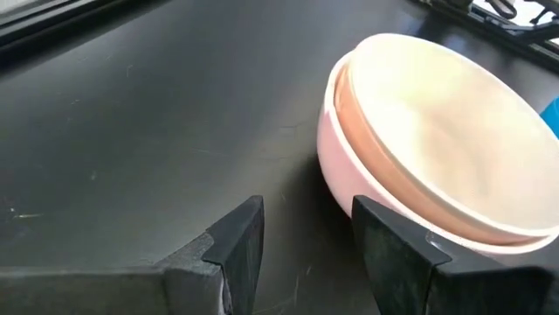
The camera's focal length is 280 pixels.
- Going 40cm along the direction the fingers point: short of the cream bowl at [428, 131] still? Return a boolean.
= False
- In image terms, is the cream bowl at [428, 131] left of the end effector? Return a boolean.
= False
